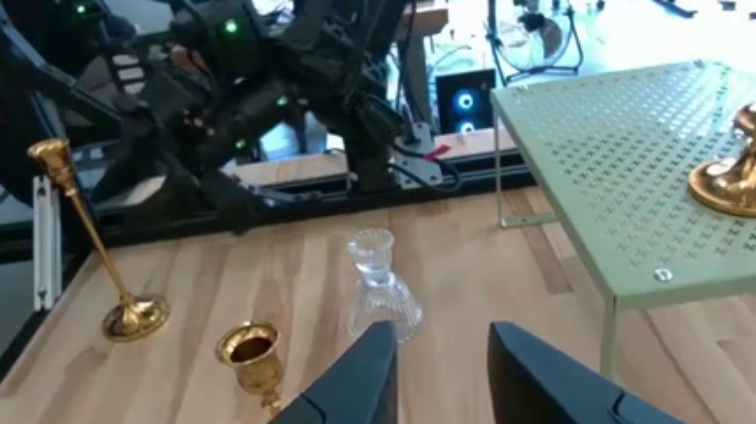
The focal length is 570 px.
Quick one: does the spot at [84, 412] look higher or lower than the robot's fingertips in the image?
Lower
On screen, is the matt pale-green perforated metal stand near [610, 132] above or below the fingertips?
Above
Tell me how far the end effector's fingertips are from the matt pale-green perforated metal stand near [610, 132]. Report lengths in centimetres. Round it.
39cm
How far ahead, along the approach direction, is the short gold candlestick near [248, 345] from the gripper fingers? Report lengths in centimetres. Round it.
16cm
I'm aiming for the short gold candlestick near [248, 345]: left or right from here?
Left
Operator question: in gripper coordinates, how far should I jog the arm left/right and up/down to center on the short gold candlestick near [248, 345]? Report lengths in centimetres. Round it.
9cm left and 9cm down
